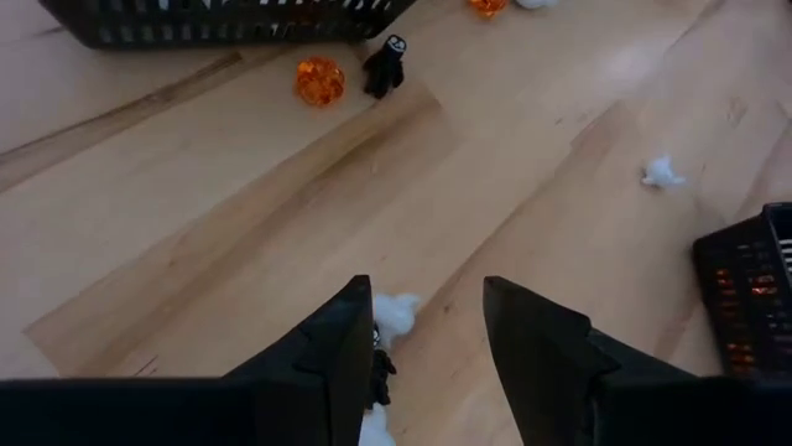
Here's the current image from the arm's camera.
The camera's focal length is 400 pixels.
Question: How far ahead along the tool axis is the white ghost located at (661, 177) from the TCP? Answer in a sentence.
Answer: The white ghost located at (661, 177) lies ahead of the gripper tips, along the gripper axis, by 17.7 cm.

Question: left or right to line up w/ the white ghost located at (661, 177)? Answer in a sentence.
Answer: In this image, the white ghost located at (661, 177) sits on the gripper's right.

